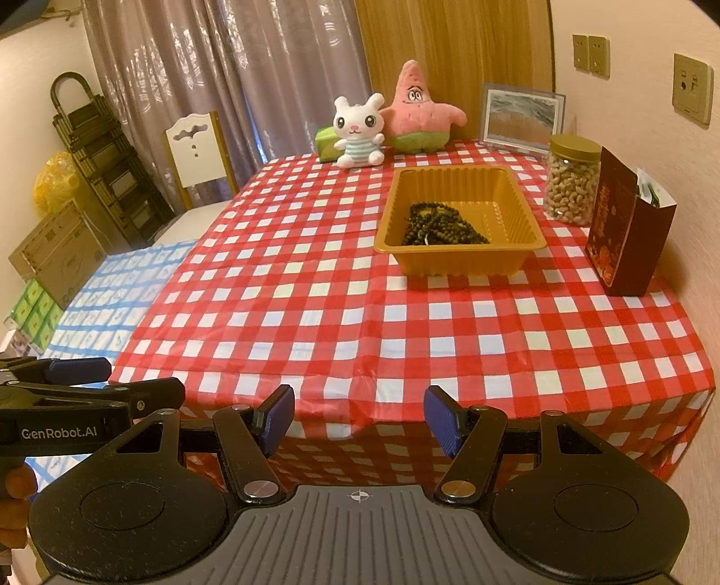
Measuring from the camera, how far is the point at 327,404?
0.33 meters

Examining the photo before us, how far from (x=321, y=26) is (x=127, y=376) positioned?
1703 mm

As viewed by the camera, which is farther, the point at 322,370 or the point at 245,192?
the point at 245,192

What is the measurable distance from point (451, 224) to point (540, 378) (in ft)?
0.86

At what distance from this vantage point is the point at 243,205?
721 millimetres

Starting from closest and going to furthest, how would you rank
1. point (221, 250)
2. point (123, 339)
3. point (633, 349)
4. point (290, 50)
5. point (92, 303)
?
1. point (633, 349)
2. point (221, 250)
3. point (123, 339)
4. point (92, 303)
5. point (290, 50)

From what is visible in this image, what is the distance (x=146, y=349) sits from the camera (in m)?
0.43

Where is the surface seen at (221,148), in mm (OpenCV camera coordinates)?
(-703, -819, 1451)

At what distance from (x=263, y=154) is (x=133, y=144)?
1052 mm

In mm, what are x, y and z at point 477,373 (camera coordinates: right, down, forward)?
(118, 62, 320)

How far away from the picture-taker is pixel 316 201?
0.67 m

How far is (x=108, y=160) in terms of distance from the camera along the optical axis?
5.276 ft

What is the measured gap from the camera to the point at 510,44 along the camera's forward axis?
0.58 meters

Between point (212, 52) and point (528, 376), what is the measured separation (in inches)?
78.05

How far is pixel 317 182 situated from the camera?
0.74 m

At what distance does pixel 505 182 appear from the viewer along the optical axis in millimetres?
506

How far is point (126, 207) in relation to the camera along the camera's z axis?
179.5 centimetres

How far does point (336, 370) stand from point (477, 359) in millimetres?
149

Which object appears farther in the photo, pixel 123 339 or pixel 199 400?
pixel 123 339

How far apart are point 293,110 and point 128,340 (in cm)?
155.9

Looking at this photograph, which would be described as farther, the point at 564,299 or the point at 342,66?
the point at 342,66

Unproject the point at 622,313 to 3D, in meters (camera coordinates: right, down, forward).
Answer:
(0.326, 0.003, 0.326)

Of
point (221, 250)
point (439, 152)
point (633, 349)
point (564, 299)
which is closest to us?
point (633, 349)
